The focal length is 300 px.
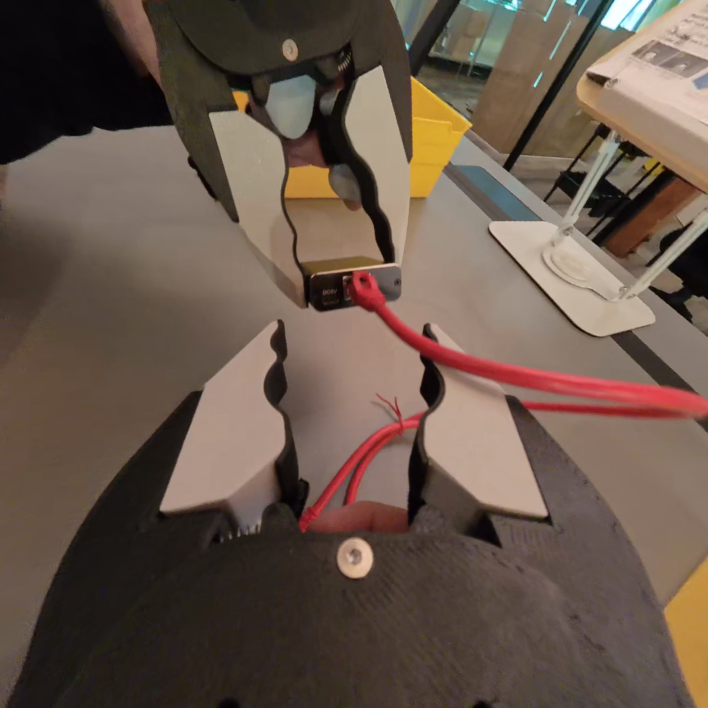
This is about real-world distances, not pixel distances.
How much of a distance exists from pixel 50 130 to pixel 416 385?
11.99 inches

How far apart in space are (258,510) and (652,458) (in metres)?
0.362

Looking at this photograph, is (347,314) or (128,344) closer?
(128,344)

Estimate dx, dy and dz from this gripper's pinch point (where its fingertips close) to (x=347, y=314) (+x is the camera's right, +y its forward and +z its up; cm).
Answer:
(-0.7, 13.3, 2.3)

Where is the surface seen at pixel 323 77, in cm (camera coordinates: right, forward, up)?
(-1.3, 12.7, 11.8)

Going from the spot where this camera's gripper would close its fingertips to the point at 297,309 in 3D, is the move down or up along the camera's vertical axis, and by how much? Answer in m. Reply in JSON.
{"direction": "up", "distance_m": 0.026}

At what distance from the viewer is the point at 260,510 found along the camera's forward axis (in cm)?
6.8

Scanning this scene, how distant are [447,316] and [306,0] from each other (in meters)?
0.254

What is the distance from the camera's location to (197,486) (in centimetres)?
6.4

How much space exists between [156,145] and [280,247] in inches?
14.60

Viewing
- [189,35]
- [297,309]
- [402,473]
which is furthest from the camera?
[297,309]

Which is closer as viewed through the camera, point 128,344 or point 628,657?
point 628,657

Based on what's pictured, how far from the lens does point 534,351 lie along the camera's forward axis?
12.48 inches

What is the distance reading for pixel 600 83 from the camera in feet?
1.140

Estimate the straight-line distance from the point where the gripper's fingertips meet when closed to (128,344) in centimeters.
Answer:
17.8

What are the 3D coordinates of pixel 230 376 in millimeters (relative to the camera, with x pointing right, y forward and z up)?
(-40, 96, -7)

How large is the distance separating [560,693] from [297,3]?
0.632 feet

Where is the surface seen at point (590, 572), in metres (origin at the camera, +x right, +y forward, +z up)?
(0.041, 0.052, -0.038)

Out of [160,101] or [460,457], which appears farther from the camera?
[160,101]

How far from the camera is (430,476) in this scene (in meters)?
0.070

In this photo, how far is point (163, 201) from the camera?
12.43 inches

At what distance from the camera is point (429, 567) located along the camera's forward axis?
0.048 metres

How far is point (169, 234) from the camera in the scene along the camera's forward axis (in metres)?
0.291

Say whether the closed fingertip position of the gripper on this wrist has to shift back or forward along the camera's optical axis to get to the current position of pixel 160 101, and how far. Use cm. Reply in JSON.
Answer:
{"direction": "forward", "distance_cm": 3.3}

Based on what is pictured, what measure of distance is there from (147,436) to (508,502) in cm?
20.6

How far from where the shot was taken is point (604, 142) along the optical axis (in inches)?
14.03

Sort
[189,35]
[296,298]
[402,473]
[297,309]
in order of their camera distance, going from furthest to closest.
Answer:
[297,309] → [402,473] → [296,298] → [189,35]
